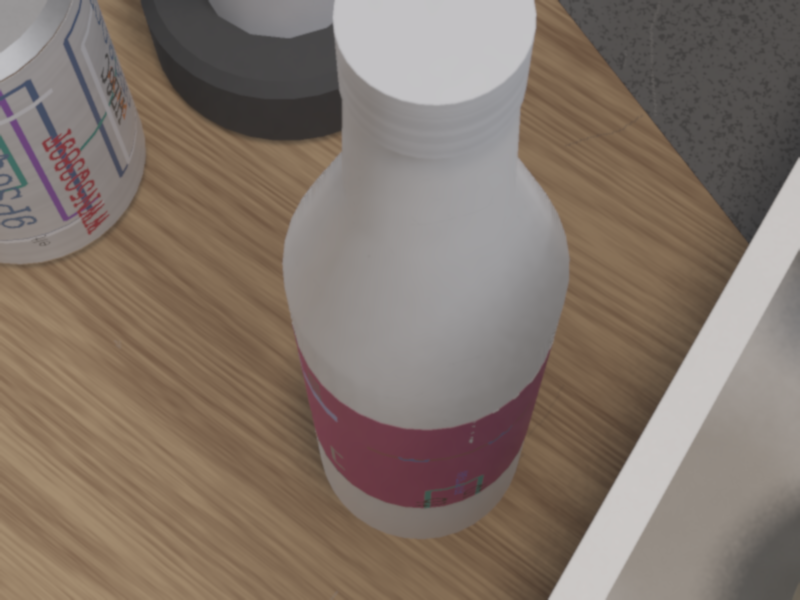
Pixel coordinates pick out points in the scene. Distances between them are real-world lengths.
range point x=366, y=264 to point x=217, y=107	20 centimeters
closer one (point x=538, y=80, the bottle at x=426, y=265)	the bottle at x=426, y=265
distance between point x=412, y=182 and the bottle at x=426, y=265	3 centimeters
depth order point x=366, y=264 vs point x=377, y=77 - farther	point x=366, y=264
